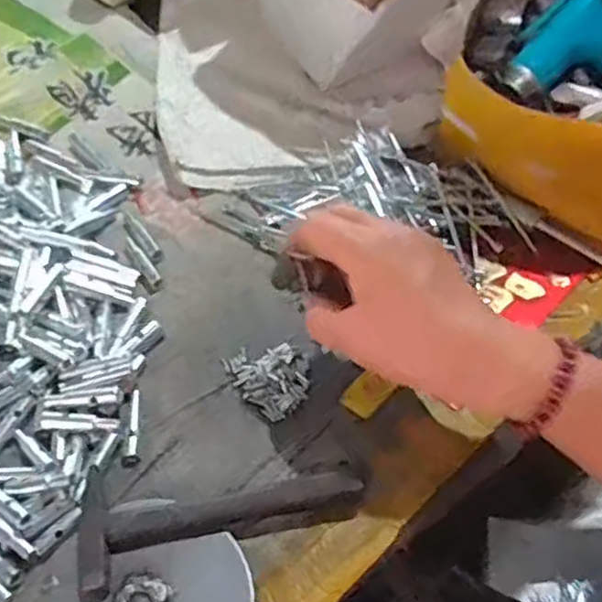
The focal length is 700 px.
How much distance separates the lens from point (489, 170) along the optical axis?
553 mm

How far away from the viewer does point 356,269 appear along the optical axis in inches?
14.84

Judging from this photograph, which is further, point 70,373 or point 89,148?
point 89,148

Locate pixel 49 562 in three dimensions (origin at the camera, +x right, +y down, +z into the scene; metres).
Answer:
(-0.154, 0.160, 0.399)

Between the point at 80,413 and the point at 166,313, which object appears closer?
the point at 80,413

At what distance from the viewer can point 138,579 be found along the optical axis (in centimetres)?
38.6

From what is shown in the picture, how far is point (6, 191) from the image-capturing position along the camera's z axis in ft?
1.878

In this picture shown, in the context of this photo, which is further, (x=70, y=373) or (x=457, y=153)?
(x=457, y=153)

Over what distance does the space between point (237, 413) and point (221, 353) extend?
2.03 inches

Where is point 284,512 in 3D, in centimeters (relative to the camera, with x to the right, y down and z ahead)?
(-1.0, 13.1, 41.2)

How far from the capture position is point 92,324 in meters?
0.504

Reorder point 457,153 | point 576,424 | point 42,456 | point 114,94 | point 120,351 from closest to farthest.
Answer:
point 576,424 → point 42,456 → point 120,351 → point 457,153 → point 114,94

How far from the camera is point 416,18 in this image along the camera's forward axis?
65.3cm

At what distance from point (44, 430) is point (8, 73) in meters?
0.379

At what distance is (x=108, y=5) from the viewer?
0.721m

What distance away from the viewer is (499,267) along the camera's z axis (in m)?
0.520

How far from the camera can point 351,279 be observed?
378 millimetres

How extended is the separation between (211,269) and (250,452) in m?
0.160

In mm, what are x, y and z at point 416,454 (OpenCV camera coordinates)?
(74, 100, 439)

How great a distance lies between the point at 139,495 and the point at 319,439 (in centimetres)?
12.1

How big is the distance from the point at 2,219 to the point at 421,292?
13.92 inches

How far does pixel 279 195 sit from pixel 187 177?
0.077m

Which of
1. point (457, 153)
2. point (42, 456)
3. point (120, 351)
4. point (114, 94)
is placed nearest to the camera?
point (42, 456)
